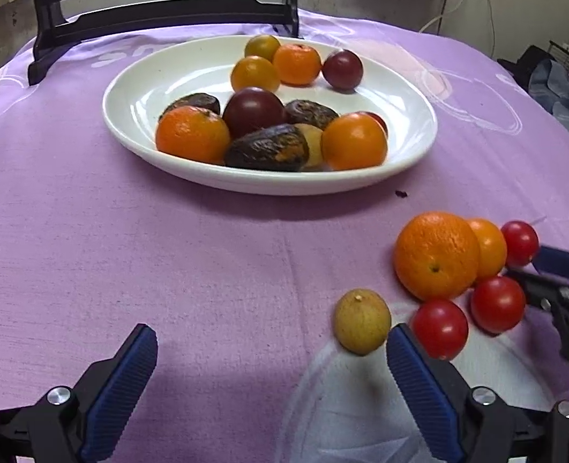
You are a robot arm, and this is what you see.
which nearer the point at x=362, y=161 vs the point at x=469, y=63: the point at x=362, y=161
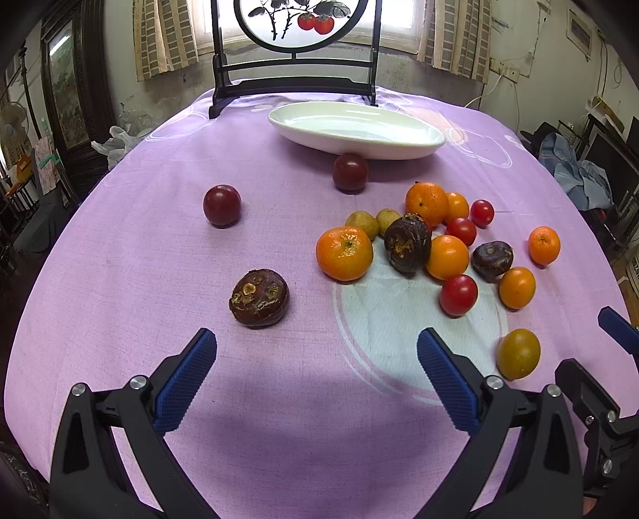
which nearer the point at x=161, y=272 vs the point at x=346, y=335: the point at x=346, y=335
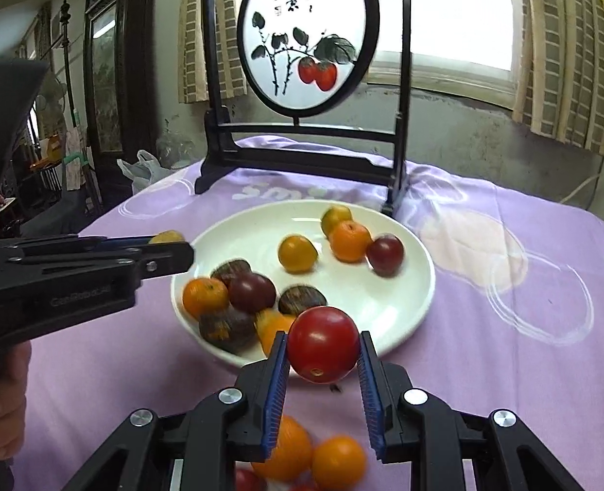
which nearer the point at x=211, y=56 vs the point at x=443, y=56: the point at x=211, y=56
